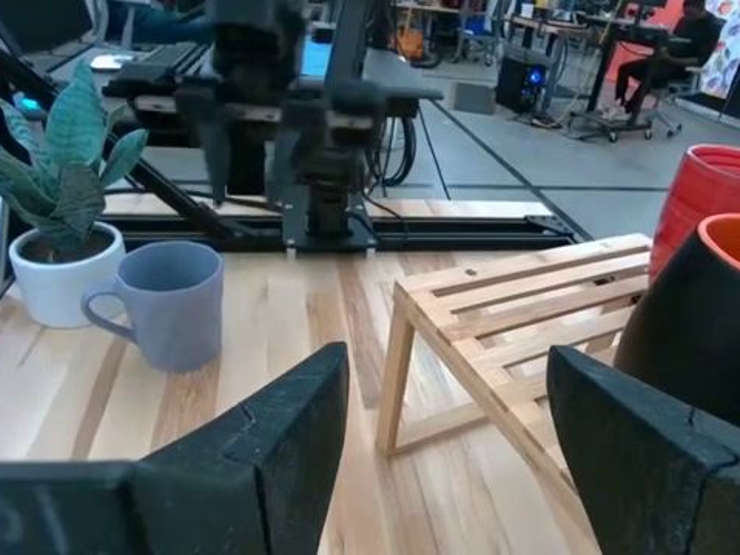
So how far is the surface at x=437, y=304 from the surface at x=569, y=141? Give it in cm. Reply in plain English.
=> 497.5 centimeters
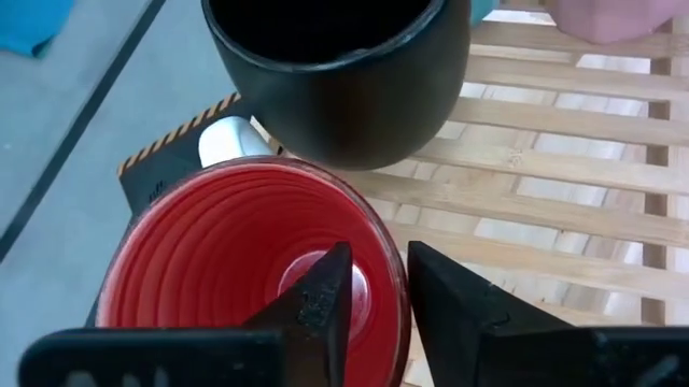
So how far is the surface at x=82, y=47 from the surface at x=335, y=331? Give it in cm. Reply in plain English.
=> 191.0 centimeters
